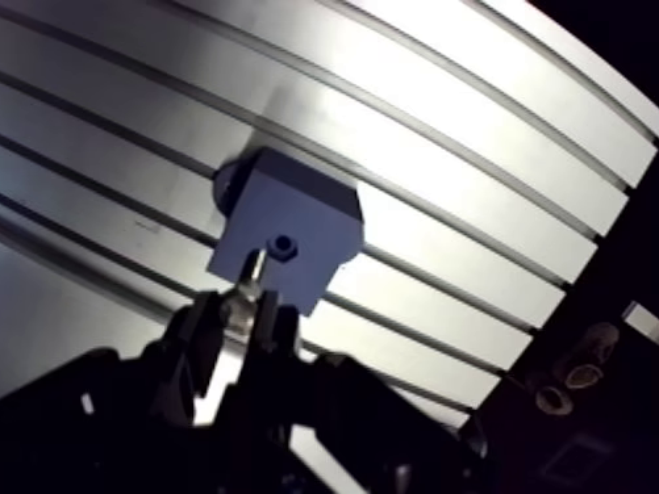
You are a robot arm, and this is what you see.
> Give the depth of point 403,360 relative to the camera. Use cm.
The depth is 43 centimeters.
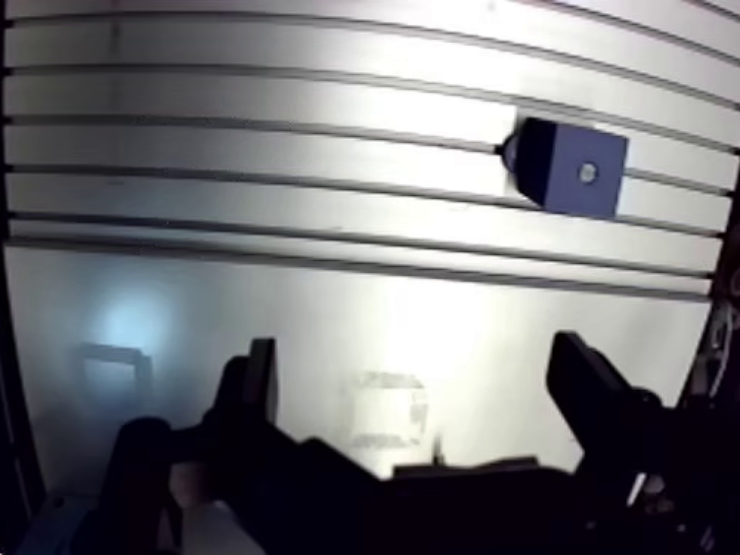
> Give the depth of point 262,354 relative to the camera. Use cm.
The depth is 15 centimeters.
